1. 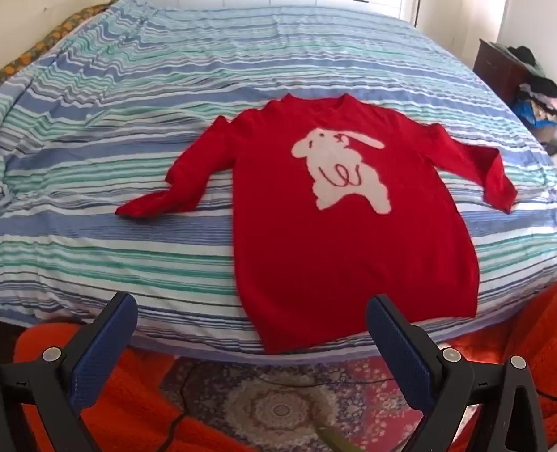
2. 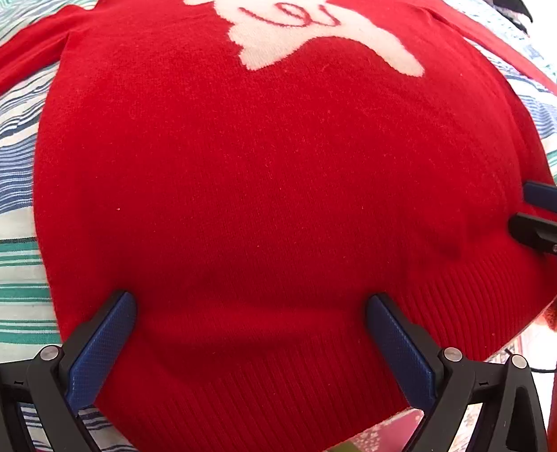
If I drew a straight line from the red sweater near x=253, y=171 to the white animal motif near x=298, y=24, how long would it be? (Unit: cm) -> 12.1
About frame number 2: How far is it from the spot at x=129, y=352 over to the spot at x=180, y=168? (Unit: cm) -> 6.8
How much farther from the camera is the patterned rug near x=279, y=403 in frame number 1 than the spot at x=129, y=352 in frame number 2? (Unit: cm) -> 52.3
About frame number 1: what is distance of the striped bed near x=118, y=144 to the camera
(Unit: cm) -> 46.7
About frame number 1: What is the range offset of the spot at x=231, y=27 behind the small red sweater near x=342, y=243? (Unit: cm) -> 63.3
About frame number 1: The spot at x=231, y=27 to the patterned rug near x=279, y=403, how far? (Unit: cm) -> 139.0
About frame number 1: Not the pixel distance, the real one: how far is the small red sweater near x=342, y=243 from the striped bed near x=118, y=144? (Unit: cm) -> 45.8
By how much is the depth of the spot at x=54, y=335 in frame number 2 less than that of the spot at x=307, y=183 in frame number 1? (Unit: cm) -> 32.8
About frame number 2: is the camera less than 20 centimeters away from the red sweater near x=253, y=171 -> Yes.
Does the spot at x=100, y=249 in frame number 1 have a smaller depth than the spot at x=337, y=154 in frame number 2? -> No.
